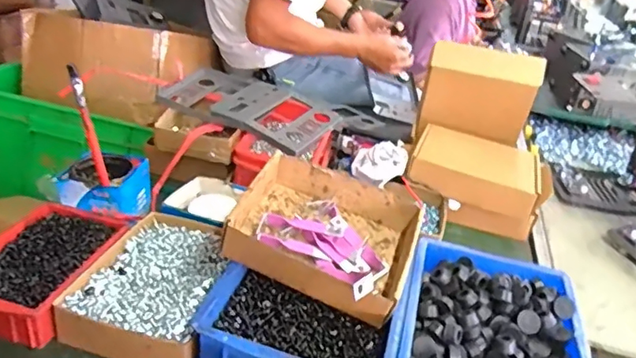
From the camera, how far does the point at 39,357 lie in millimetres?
600

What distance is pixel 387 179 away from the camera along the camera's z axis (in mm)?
921

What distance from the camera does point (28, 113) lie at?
112.5cm

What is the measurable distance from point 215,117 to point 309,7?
1.748 ft

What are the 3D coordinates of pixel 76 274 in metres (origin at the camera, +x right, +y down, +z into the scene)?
(-0.283, 0.113, 0.637)

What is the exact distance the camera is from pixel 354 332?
0.622 m

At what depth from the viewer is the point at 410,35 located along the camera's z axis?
69.65 inches

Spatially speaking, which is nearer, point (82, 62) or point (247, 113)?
point (247, 113)

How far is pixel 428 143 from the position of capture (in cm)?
99.9

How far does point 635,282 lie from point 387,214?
0.466 metres

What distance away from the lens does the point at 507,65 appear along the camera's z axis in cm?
103.0

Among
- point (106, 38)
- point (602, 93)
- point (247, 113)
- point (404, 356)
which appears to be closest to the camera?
point (404, 356)

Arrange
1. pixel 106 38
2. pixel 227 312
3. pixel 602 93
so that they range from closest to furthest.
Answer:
pixel 227 312 < pixel 602 93 < pixel 106 38

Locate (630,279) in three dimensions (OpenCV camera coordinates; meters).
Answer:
(0.520, 0.167, 0.901)

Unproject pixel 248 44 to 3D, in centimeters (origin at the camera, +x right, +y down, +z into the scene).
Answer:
(-16.5, -32.2, 129.5)

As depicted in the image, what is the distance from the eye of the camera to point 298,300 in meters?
0.646

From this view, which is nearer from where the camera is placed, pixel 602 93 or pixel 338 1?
pixel 602 93

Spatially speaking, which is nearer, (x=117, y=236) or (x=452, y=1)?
(x=117, y=236)

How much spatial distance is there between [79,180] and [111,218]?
73 millimetres

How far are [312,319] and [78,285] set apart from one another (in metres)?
0.275

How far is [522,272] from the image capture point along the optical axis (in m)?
0.719

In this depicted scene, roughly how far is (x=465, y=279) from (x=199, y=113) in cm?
59.0

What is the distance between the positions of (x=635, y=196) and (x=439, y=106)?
475mm
